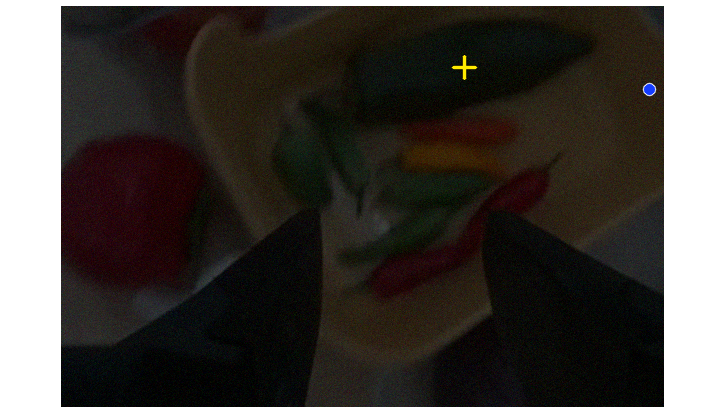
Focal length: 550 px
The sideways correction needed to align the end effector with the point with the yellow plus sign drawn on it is 4.2cm right.
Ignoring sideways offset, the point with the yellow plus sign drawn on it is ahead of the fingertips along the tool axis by 16.3cm.
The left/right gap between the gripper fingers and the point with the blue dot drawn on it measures 13.0cm right.
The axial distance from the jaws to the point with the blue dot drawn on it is 15.6cm.
